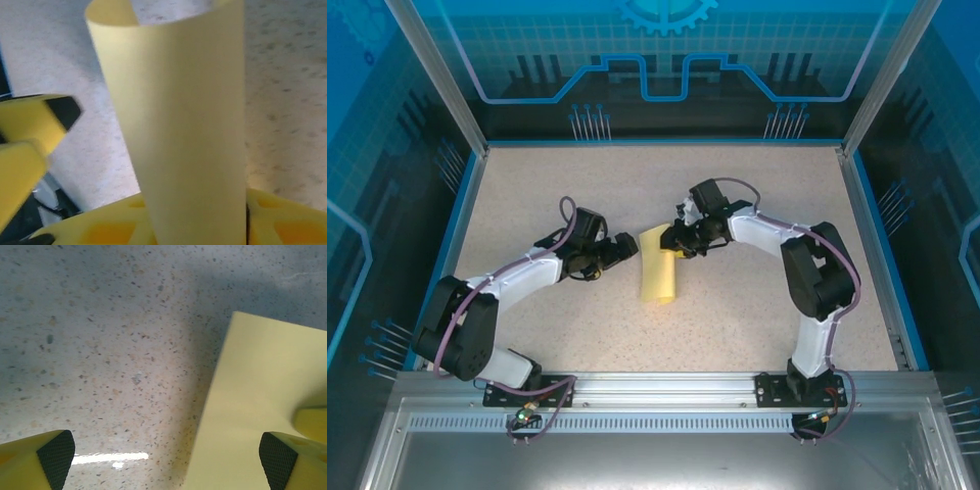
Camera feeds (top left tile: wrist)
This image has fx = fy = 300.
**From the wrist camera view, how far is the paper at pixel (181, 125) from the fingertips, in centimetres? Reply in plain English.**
Measured at the fingertips, my distance to the paper at pixel (181, 125) is 5.4 cm.

